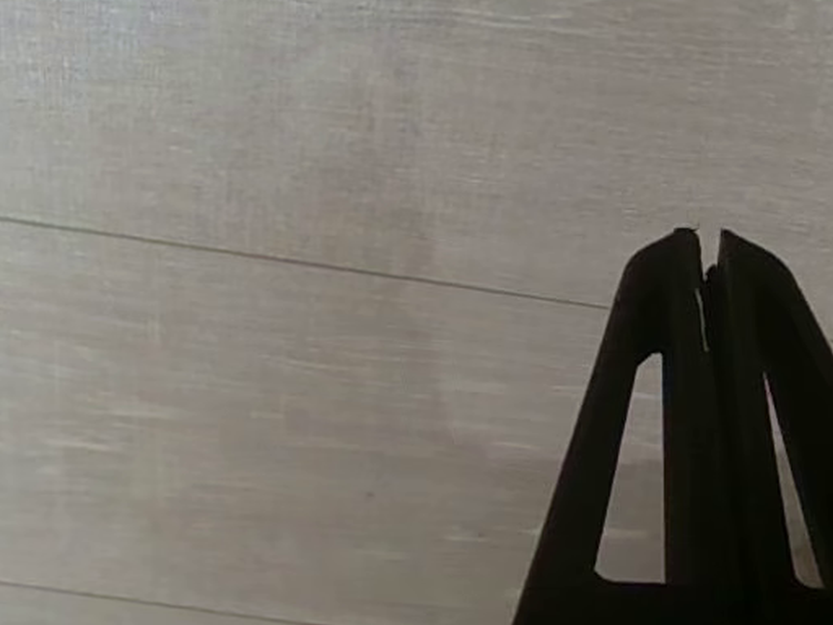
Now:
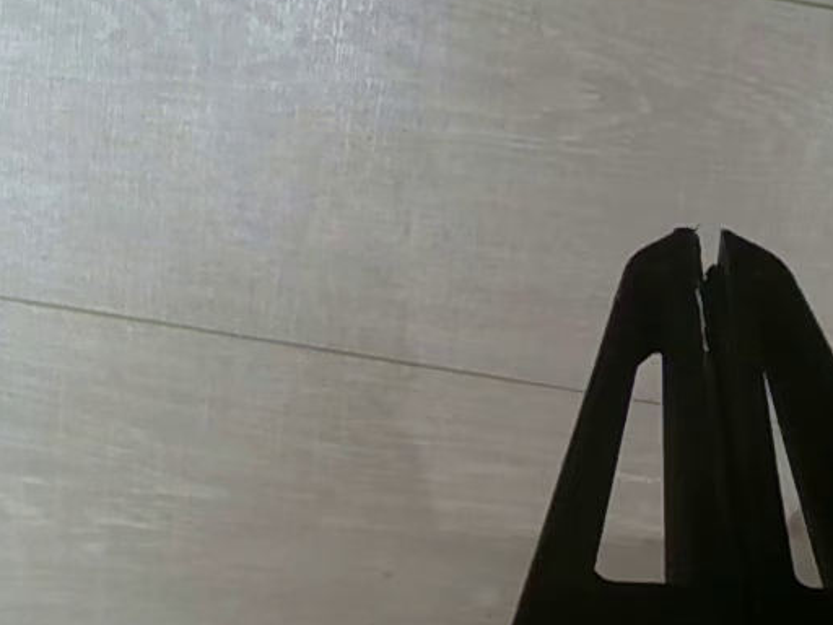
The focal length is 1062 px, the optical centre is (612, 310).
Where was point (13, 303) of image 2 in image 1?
out of view
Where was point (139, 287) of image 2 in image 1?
[67, 193]
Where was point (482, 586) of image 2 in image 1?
[471, 507]
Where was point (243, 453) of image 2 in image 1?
[202, 372]
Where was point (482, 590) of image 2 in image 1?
[471, 510]
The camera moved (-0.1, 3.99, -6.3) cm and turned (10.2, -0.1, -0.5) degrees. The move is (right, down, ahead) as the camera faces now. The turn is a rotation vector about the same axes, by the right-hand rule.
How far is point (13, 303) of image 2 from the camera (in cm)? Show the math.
In image 1: out of view, so can't triangulate
Estimated depth ≈ 51.8 cm
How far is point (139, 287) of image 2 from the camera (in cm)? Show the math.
In image 1: (67, 193)
Lens distortion: small
Without the rotation = (67, 193) rotated by (-10.2, 0.1, 0.5) degrees = (72, 378)
Parallax in y = 378 − 287 = 91 px
Pixels from centre = 378 − 310 = 68 px
Depth = (focal length × move down − pixels from centre × move ahead) / parallax = (1062 × 3.99 − 68 × (-6.3)) / 91 = (4237.38 − (-428.4)) / 91 = 4665.78 / 91 = 51.3 cm
